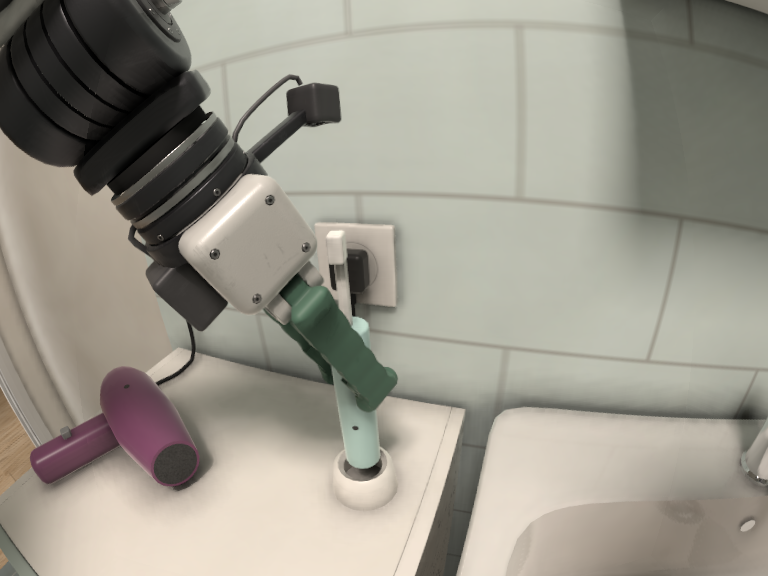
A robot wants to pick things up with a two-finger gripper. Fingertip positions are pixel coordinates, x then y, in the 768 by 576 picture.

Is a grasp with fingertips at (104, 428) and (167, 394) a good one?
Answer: Yes

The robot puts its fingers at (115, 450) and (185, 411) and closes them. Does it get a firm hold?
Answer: Yes

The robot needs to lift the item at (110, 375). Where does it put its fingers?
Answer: [[107, 436], [176, 399]]

